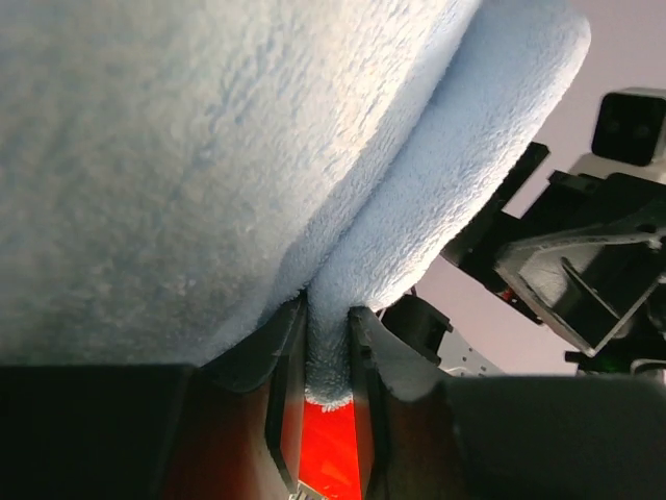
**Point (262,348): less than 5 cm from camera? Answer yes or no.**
no

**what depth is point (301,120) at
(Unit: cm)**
9.6 cm

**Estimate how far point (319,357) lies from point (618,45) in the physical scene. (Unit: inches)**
28.4 in

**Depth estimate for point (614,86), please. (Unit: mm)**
620 mm

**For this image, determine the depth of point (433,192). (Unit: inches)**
5.0 in

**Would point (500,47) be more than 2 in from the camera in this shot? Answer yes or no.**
yes

